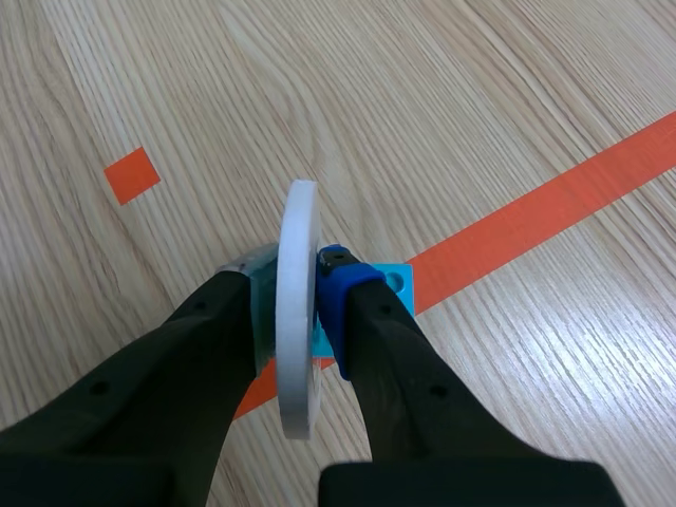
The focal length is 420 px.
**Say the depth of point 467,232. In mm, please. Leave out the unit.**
172

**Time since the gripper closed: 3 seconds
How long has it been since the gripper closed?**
3 seconds

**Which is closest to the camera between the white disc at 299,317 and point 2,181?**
white disc at 299,317

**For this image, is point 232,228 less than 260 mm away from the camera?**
yes

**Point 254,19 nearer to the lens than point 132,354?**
no

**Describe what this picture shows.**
A black gripper holds a thin white object seen edge-on, above a pale surface with orange-red markings and a light blue item partly hidden beneath.

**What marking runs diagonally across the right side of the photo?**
A long orange-red stripe

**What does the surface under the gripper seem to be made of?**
It seems to be made of wood or a wood-look laminate.

